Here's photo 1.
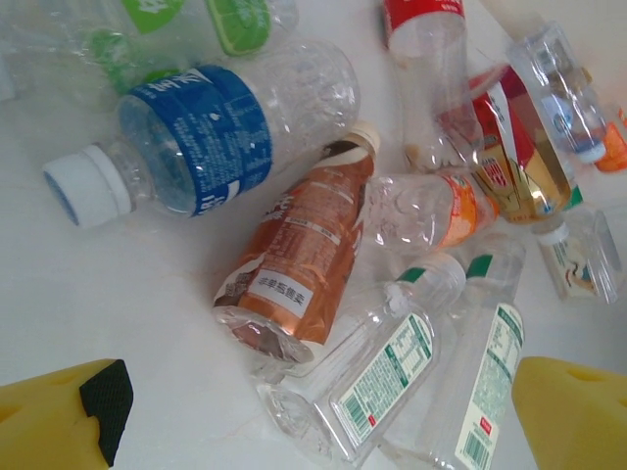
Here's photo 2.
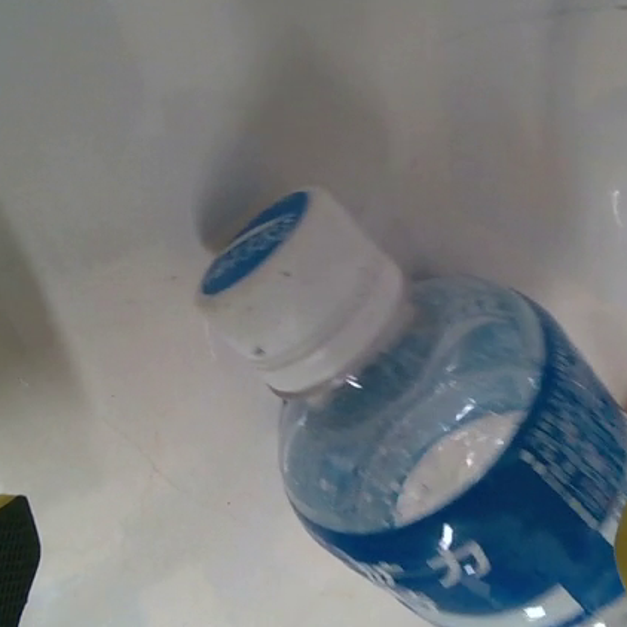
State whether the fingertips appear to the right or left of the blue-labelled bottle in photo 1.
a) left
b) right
b
